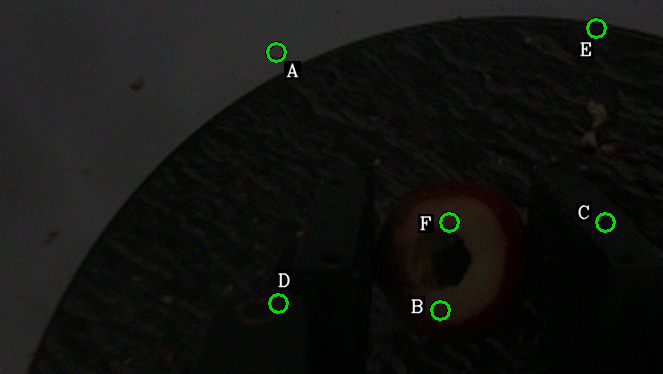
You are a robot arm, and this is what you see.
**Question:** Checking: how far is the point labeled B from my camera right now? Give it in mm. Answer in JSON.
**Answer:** {"value_mm": 84}

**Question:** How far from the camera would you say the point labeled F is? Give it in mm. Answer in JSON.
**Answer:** {"value_mm": 84}

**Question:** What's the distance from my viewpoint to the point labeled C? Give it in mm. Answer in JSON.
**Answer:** {"value_mm": 75}

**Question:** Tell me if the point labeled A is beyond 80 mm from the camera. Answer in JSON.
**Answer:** {"value": true}

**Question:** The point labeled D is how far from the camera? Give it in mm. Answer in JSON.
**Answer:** {"value_mm": 68}

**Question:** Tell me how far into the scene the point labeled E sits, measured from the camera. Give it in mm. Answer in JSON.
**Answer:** {"value_mm": 123}

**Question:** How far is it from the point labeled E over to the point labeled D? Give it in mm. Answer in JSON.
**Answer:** {"value_mm": 98}

